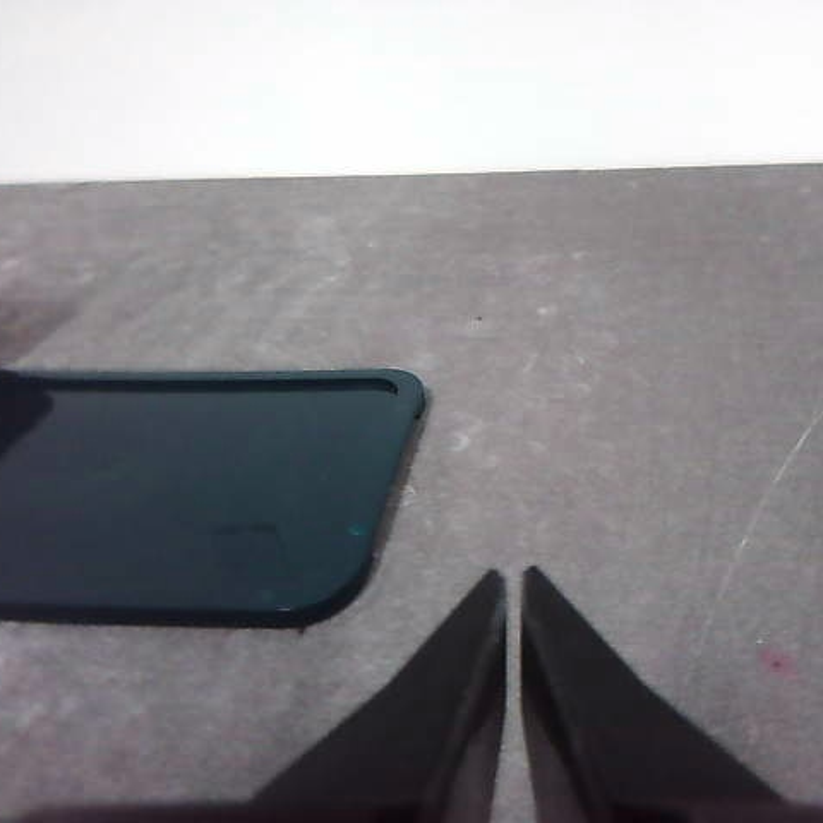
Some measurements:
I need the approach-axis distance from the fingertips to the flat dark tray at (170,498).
0.189 metres
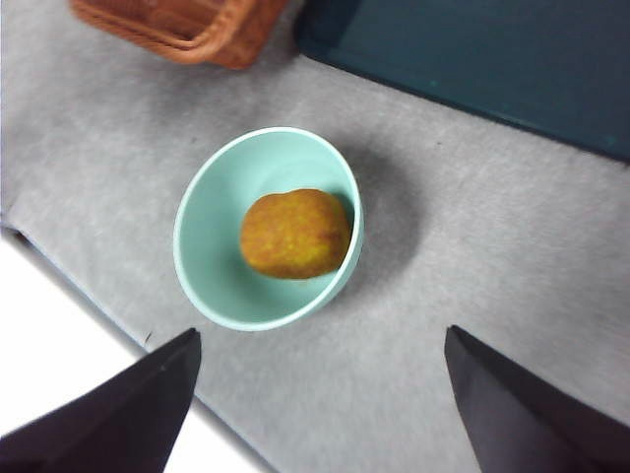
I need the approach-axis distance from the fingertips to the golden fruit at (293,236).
0.135 metres
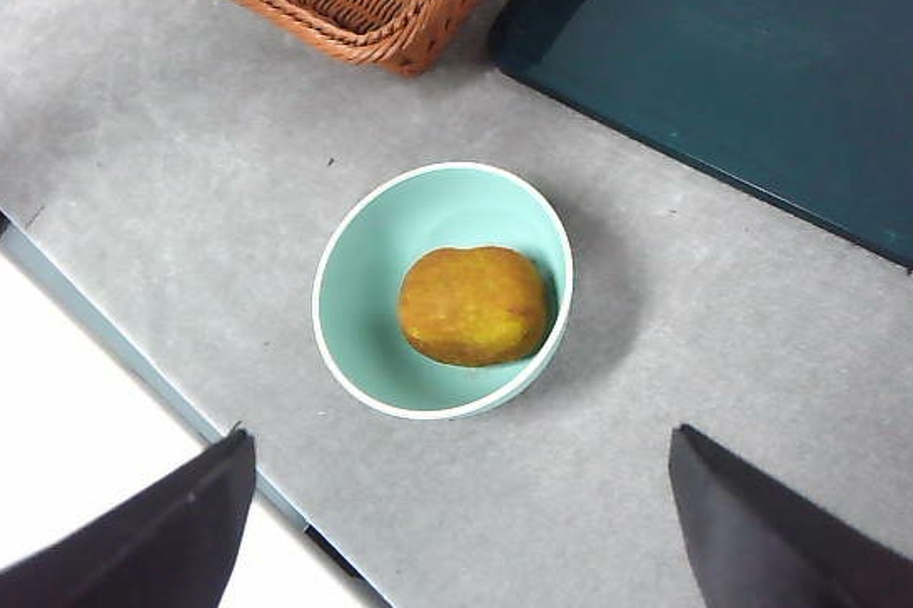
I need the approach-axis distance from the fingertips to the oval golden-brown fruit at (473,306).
0.199 metres
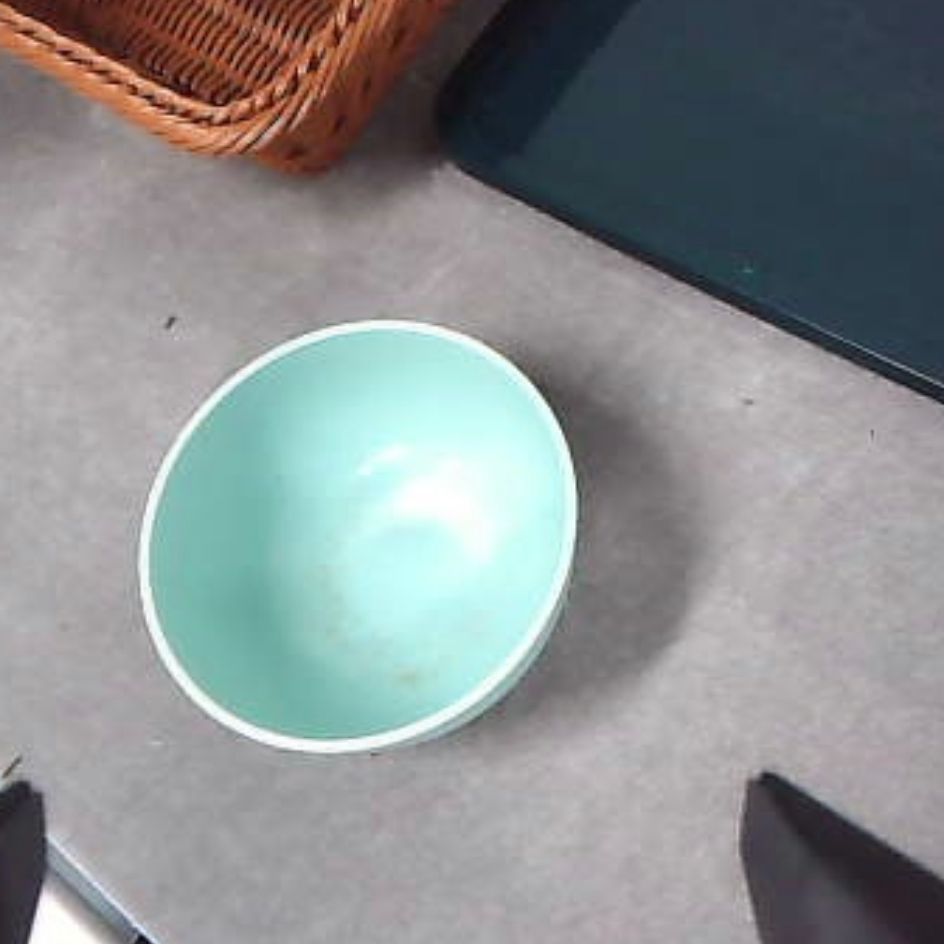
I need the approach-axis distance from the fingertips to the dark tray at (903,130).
0.290 metres
